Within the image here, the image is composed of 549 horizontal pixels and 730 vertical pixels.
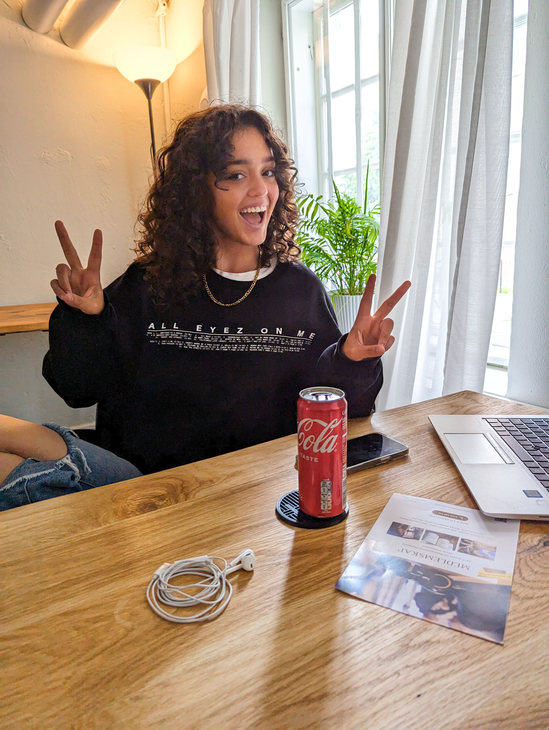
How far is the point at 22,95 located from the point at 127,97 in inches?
22.5

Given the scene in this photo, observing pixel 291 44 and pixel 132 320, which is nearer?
pixel 132 320

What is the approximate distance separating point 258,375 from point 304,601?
83 cm

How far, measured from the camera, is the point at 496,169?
1.42 m

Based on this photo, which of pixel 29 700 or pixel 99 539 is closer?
pixel 29 700

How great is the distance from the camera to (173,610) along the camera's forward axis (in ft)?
1.74

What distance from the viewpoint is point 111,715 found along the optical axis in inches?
16.3

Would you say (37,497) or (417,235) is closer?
(37,497)

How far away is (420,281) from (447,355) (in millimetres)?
289

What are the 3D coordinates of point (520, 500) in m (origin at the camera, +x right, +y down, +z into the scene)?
(0.34, 0.19, 0.69)

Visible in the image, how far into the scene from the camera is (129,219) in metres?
3.10

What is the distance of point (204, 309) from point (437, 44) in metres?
1.15

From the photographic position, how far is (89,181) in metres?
2.94

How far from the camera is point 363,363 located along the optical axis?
1.11 metres

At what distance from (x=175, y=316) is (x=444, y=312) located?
0.92m

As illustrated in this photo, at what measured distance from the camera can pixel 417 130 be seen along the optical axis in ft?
5.49

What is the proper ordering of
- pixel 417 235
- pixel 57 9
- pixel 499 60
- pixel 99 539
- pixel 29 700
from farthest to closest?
1. pixel 57 9
2. pixel 417 235
3. pixel 499 60
4. pixel 99 539
5. pixel 29 700

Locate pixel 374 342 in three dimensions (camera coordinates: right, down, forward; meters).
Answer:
(0.21, -0.05, 1.06)

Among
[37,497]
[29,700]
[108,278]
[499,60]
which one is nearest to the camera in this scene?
[29,700]

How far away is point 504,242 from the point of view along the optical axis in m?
1.76

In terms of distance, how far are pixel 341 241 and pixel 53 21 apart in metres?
1.98

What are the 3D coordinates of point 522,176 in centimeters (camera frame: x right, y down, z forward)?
(67, -51, 137)

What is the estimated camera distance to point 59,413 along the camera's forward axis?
3045 mm
